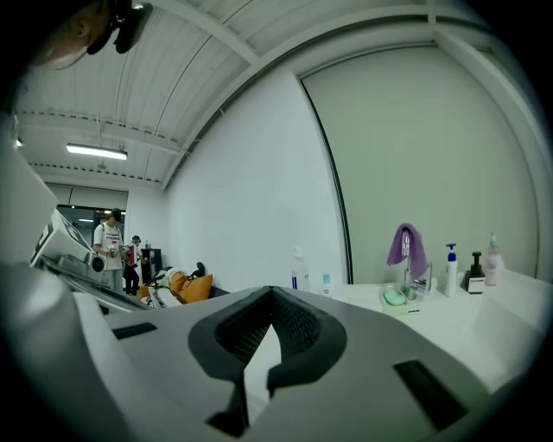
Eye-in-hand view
- Depth reading at the point at [299, 312]? No need to be exact. Tell me briefly.
- The camera sees the point at [299, 312] at a depth of 8cm.
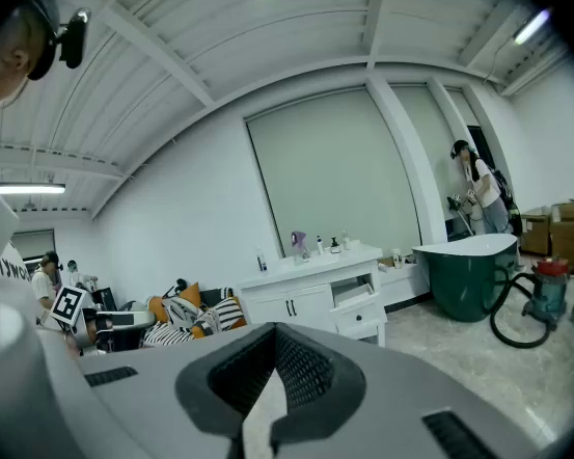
- Depth reading at the point at [224, 133]? No need to be exact. Tell me briefly.
- The camera sees the point at [224, 133] at a depth of 165cm.
